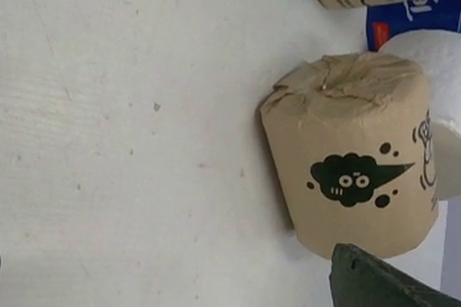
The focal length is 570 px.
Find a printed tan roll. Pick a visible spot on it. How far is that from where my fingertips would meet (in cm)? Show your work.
Where the fingertips would meet: pixel (160, 252), depth ≈ 14.9 cm
Printed tan roll: pixel (345, 110), depth ≈ 34.5 cm
Ahead = object depth - fingertip depth = 34.5 - 14.9 = 19.6 cm
Right of the fingertips ≈ 10.5 cm
Down from the fingertips ≈ -6.3 cm
Distance = sqrt(ahead^2 + right^2 + down^2) = sqrt(19.6^2 + 10.5^2 + (-6.3)^2) = 23.1 cm
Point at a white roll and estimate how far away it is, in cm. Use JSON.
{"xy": [457, 61], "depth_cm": 45.5}
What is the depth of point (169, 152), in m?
0.332
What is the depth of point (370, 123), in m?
0.340
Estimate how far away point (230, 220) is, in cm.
38.2
